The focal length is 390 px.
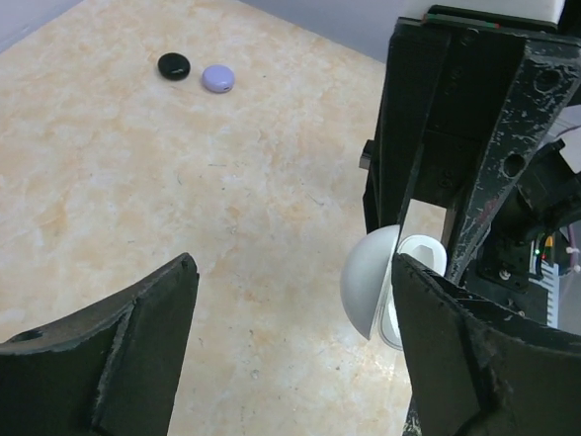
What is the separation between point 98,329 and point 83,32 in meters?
0.69

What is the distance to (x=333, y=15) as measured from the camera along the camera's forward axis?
730mm

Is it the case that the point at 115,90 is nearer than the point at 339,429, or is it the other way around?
the point at 339,429

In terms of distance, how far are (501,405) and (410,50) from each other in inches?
5.01

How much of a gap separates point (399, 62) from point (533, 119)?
5.5 cm

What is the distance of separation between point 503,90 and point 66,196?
1.552ft

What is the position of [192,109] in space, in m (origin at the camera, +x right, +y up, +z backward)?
(-0.146, 0.162, -0.572)

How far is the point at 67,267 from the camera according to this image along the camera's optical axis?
42.2 cm

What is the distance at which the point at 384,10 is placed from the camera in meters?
0.69

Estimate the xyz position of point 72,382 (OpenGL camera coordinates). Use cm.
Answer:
(-3.8, -2.8, -6.6)

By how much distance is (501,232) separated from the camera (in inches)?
20.99

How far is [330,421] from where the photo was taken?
391 millimetres

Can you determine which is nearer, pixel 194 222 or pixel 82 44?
pixel 194 222

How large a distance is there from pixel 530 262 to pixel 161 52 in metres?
0.64

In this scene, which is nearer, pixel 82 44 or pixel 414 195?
pixel 414 195

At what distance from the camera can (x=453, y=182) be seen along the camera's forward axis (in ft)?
0.66

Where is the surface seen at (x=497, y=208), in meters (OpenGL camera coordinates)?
(0.085, 0.004, -0.157)

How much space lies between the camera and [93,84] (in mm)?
562

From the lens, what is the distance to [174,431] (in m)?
0.36

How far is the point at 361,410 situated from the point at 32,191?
1.485 feet

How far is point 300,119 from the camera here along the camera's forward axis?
60.1cm

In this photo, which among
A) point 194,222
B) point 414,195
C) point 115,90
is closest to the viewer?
point 414,195

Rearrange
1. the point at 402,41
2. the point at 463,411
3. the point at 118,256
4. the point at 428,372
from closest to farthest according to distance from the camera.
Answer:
the point at 463,411 → the point at 428,372 → the point at 402,41 → the point at 118,256
